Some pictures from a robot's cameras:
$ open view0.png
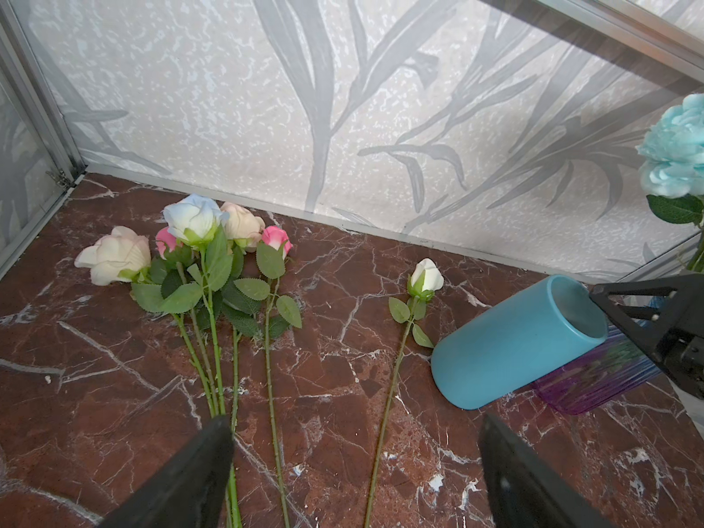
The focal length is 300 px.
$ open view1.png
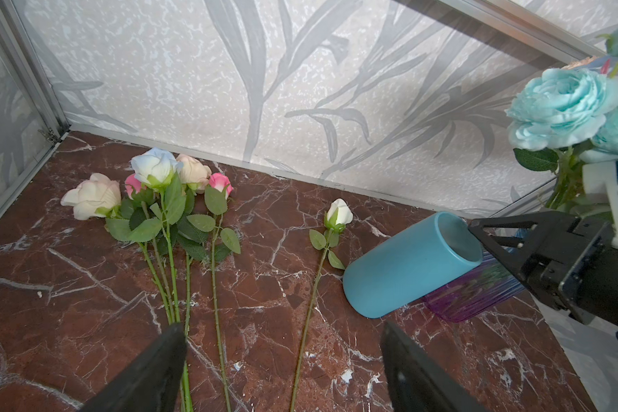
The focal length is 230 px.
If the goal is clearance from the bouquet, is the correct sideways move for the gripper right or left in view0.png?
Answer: left
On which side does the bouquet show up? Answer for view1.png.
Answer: right
